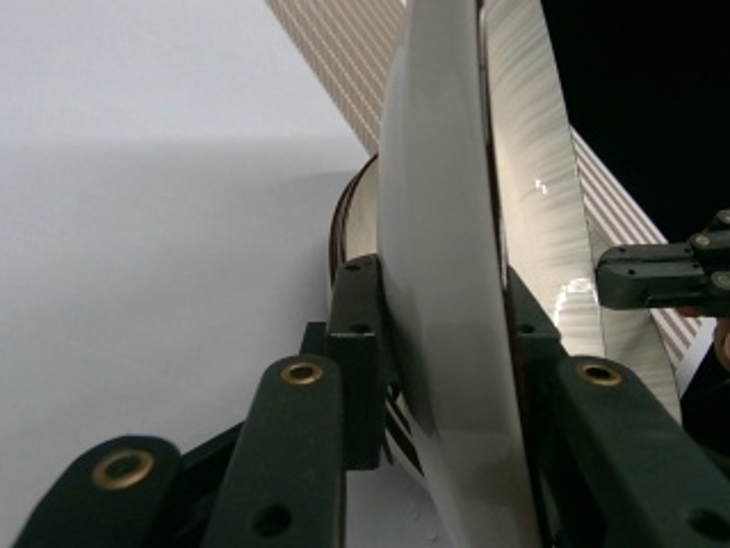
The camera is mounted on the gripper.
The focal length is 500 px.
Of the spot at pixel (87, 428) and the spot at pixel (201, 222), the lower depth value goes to the spot at pixel (87, 428).
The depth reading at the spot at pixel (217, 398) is 0.16 m.
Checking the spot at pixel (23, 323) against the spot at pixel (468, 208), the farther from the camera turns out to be the spot at pixel (23, 323).
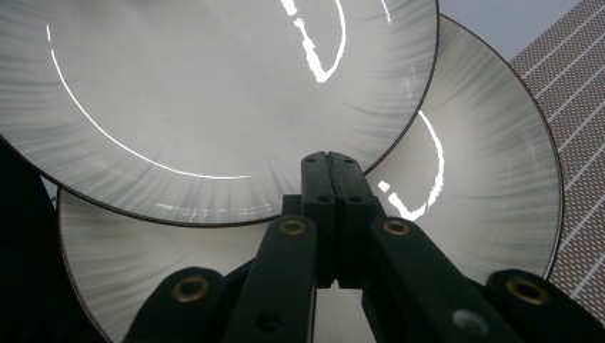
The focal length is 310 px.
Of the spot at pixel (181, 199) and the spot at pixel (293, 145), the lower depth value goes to the spot at pixel (181, 199).
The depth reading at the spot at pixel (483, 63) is 0.13 m.
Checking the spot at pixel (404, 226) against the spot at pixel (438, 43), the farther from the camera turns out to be the spot at pixel (438, 43).
